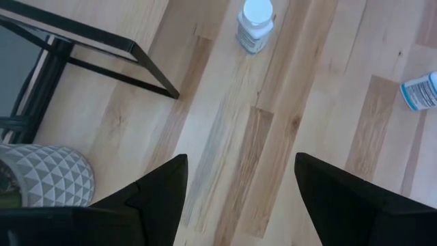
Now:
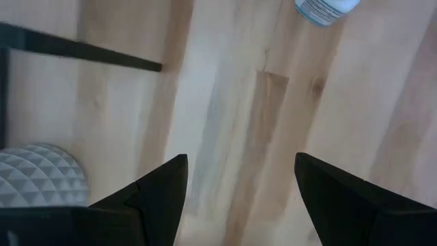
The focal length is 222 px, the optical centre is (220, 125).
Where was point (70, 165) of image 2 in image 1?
[86, 166]
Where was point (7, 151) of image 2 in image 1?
[36, 146]
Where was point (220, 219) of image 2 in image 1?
[210, 231]
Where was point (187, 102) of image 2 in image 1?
[194, 124]
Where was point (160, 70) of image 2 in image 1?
[177, 98]
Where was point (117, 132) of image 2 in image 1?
[131, 143]
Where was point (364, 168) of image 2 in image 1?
hidden
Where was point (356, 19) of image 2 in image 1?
[321, 78]
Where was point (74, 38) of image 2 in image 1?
[115, 67]
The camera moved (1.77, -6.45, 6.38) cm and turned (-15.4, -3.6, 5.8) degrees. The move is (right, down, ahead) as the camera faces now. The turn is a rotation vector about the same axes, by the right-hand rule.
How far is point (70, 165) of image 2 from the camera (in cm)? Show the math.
Same point in image 1: (86, 166)
Lens distortion: small
Without the rotation = (86, 166) rotated by (15.4, 3.6, -5.8) degrees = (108, 117)
Disparity in y = 117 - 165 = -48 px
Pixels from centre = 117 - 125 = -8 px
Depth = (focal length * move down - pixels from centre * move ahead) / disparity = (222 * (-6.45) - (-8) * 6.38) / (-48) = (-1431.9 - (-51.04)) / (-48) = -1380.86 / (-48) = 28.8 cm
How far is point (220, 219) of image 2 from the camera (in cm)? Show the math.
Same point in image 1: (210, 231)
Lens distortion: small
Without the rotation = (210, 231) rotated by (15.4, 3.6, -5.8) degrees = (231, 164)
Disparity in y = 164 - 219 = -55 px
Pixels from centre = 164 - 125 = 39 px
Depth = (focal length * move down - pixels from centre * move ahead) / disparity = (222 * (-6.45) - 39 * 6.38) / (-55) = (-1431.9 - 248.82) / (-55) = -1680.72 / (-55) = 30.6 cm
